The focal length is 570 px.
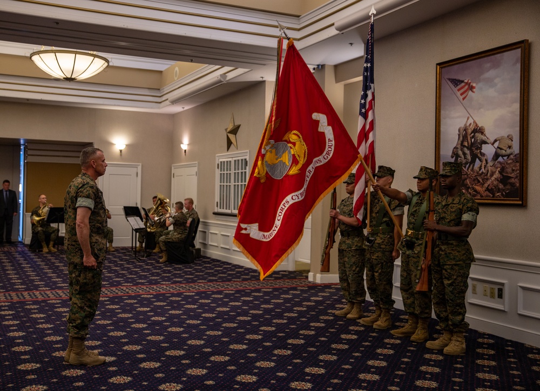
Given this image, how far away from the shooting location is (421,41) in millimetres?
6961

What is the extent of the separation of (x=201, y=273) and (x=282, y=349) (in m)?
5.35

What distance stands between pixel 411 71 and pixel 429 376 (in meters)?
4.04

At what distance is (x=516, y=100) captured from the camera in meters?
5.68

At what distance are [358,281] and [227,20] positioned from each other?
425cm

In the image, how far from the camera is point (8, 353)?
4797 millimetres

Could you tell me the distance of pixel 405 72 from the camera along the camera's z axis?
7.20 meters

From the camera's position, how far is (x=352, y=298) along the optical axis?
6.53m

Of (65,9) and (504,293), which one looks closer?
(504,293)

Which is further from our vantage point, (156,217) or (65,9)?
(156,217)

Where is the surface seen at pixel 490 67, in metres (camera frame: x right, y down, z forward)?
(2.32, -1.35, 5.97)

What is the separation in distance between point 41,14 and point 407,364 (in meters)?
6.04

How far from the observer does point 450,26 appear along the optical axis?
6.54 metres

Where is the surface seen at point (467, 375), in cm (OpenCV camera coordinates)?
(155, 141, 444)

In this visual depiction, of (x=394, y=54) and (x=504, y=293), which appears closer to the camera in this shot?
(x=504, y=293)

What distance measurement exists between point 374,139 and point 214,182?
26.0ft

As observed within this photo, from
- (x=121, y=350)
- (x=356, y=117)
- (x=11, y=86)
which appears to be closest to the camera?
(x=121, y=350)

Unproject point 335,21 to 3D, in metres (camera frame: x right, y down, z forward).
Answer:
(0.89, -2.36, 7.67)

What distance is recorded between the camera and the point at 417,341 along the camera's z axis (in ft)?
18.0

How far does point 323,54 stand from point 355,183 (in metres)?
3.64

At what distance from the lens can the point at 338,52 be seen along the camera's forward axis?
864cm

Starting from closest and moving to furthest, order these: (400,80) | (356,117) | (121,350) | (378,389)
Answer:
(378,389)
(121,350)
(400,80)
(356,117)

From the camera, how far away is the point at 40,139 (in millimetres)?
14625
